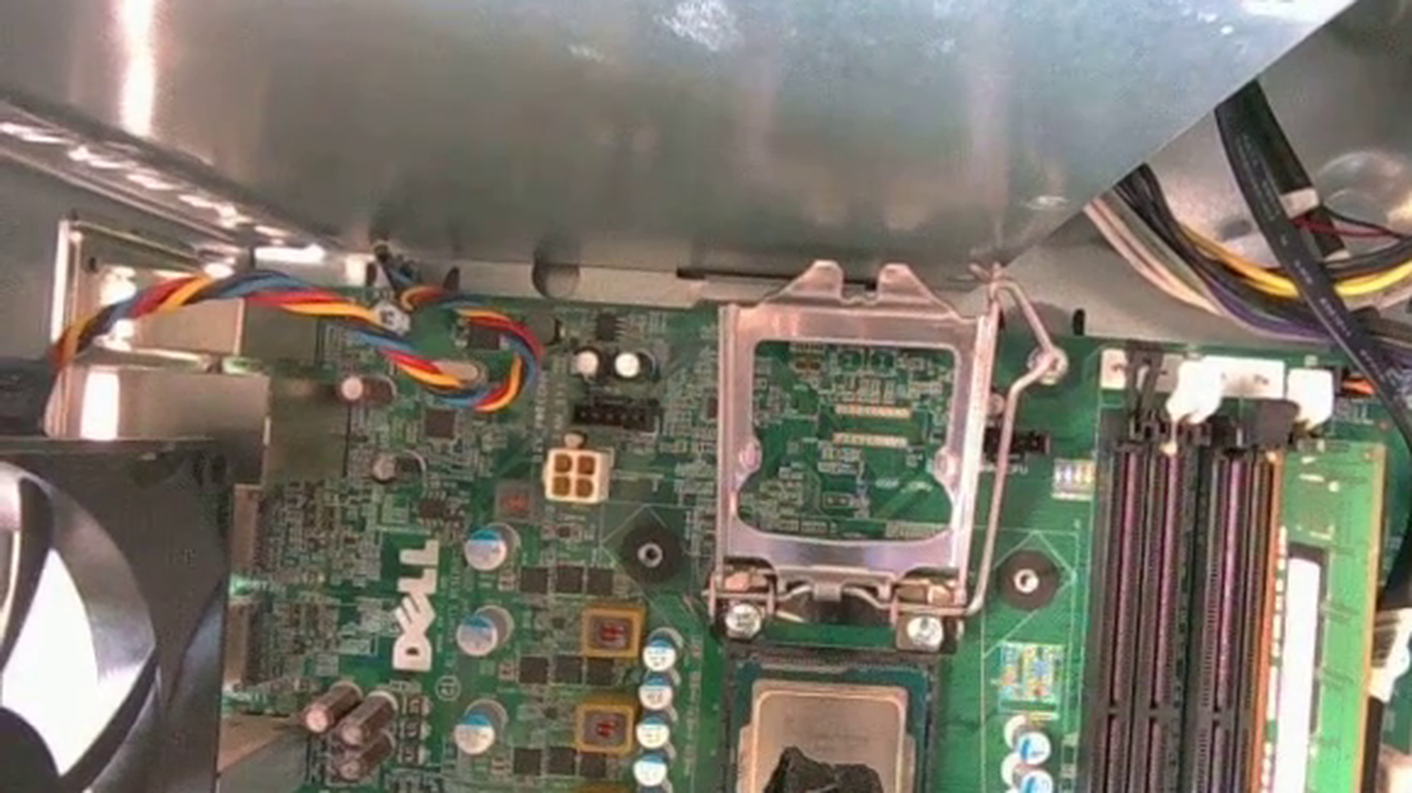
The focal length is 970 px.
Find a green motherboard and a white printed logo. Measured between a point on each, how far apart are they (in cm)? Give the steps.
Green motherboard: at (380, 487), depth ≈ 19.5 cm
White printed logo: at (415, 650), depth ≈ 19.4 cm
Gap in the image plane ≈ 3.4 cm
Depth gap = 19.5 - 19.4 = 0.1 cm
Straight-line distance = sqrt(gap in the image plane^2 + depth gap^2) = sqrt(3.4^2 + 0.1^2) = 3.4 cm
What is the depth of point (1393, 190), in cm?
20.7
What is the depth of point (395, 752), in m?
0.194
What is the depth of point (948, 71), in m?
0.085
